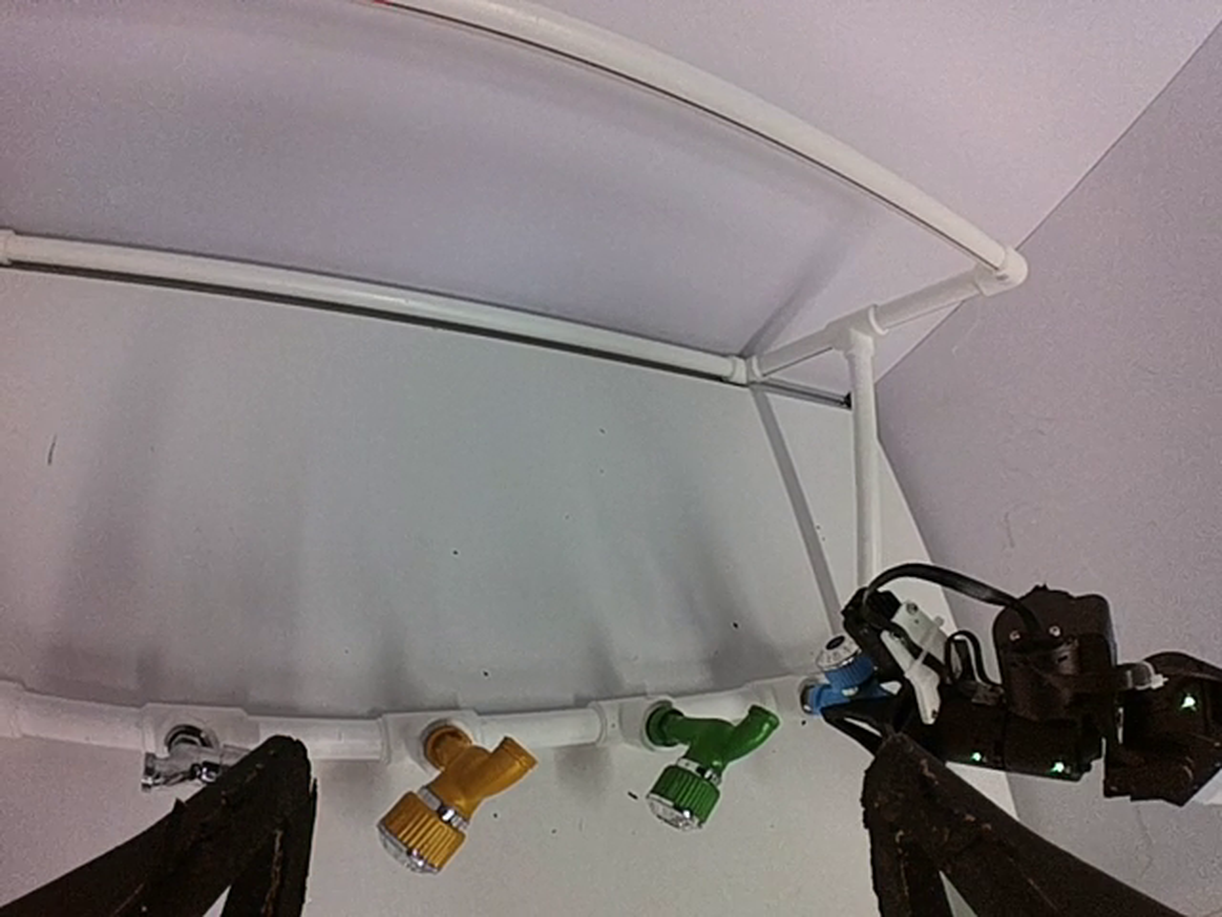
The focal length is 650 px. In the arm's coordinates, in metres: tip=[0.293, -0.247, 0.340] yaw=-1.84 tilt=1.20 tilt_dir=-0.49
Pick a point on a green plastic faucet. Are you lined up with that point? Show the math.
Green plastic faucet: at (684, 793)
Spot straight below the gripper: (324, 844)
Offset right in the image ≈ 0.176 m
Offset up in the image ≈ 0.040 m
Image right, in the arm's axes = (cos(yaw), sin(yaw)) = (cos(-1.84), sin(-1.84)) = (-0.266, -0.964)
Image up, in the arm's axes = (-sin(yaw), cos(yaw)) = (0.964, -0.266)
Move = offset right × image right + offset up × image up = 0.176 × (-0.266, -0.964) + 0.040 × (0.964, -0.266) = (-0.008, -0.180) m
Goal = tip + move = (0.293, -0.247) + (-0.008, -0.180) = (0.285, -0.427) m
Length of the move = √((-0.008)² + (-0.180)²) = 0.180 m
Lined up (within 0.02 m)? 0.180 ≥ 0.02, so no
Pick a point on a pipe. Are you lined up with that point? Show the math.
Pipe: at (707, 100)
Spot straight below the gripper: (324, 844)
Offset right in the image ≈ 0.063 m
Offset up in the image ≈ 0.333 m
Image right, in the arm's axes = (cos(yaw), sin(yaw)) = (cos(-1.84), sin(-1.84)) = (-0.266, -0.964)
Image up, in the arm's axes = (-sin(yaw), cos(yaw)) = (0.964, -0.266)
Move = offset right × image right + offset up × image up = 0.063 × (-0.266, -0.964) + 0.333 × (0.964, -0.266) = (0.304, -0.149) m
Goal = tip + move = (0.293, -0.247) + (0.304, -0.149) = (0.597, -0.396) m
Length of the move = √(0.304² + (-0.149)²) = 0.339 m
Lined up (within 0.02 m)? 0.339 ≥ 0.02, so no
